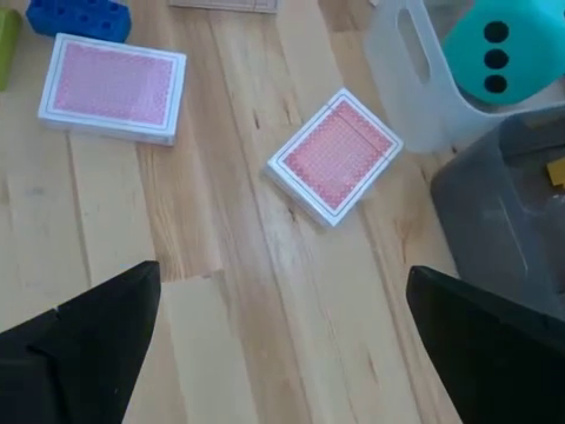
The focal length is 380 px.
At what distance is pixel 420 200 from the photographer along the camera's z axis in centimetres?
31.9

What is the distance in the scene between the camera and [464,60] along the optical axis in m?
0.323

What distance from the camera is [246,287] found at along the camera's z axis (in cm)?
26.7

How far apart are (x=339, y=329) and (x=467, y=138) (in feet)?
0.540

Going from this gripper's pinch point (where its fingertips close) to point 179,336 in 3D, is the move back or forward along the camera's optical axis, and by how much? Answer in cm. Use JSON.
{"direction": "forward", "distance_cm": 13.9}

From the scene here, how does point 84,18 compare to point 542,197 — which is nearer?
point 84,18

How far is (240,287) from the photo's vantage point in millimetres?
266

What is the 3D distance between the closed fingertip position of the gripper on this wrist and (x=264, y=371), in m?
0.172

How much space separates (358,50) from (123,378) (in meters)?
0.330

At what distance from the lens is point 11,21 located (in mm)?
256

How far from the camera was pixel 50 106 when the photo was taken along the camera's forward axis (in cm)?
24.3

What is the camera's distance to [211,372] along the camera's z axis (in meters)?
0.248

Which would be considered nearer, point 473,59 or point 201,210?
point 201,210

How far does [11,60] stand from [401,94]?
0.293 meters

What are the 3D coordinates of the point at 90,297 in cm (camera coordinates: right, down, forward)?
(-4.1, 1.8, 7.7)

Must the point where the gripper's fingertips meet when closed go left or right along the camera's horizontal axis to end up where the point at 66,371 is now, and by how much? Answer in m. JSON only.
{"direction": "left", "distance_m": 0.036}

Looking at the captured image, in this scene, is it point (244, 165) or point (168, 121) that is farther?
point (244, 165)

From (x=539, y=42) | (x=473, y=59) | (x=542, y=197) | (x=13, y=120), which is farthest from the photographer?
(x=542, y=197)

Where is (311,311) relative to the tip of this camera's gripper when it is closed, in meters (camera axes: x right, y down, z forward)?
(0.019, 0.052, 0.165)

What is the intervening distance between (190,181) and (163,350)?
117 millimetres

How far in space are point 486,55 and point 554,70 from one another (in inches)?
1.79

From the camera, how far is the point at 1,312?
224 millimetres

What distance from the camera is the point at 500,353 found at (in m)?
0.076

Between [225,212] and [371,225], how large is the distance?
113 millimetres

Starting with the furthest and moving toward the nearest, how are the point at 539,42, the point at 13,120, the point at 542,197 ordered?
1. the point at 542,197
2. the point at 539,42
3. the point at 13,120

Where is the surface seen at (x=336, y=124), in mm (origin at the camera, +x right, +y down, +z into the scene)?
(40, -67, 295)

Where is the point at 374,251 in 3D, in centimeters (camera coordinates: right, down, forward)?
(6.9, 3.0, 29.8)
